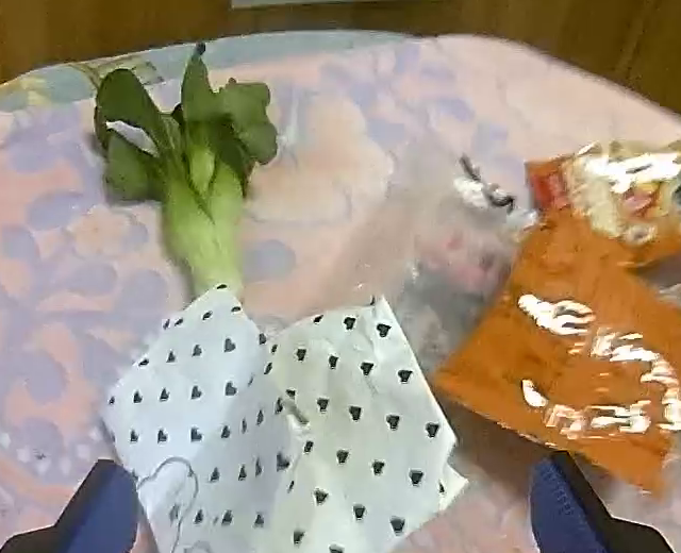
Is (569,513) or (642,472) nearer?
(569,513)

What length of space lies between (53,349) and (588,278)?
0.573ft

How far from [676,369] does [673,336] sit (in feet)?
0.043

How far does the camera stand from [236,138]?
0.228 m

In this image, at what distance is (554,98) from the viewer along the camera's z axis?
0.336 m

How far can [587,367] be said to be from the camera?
0.187 m

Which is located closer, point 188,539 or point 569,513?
point 569,513

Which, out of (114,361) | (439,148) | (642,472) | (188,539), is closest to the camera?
(188,539)

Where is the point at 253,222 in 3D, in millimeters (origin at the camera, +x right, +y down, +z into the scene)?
(-32, -20, 240)

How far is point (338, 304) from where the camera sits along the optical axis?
0.223 m

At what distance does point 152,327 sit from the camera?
206 mm

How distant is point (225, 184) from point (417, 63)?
153mm

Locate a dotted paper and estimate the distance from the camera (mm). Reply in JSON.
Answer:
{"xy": [273, 448], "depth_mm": 141}

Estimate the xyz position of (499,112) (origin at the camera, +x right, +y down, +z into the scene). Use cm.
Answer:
(8.0, -8.3, 31.5)

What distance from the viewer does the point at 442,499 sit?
0.443 ft

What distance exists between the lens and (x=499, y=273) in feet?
0.787

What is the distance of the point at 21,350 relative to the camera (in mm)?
192

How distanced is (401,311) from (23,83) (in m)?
0.205
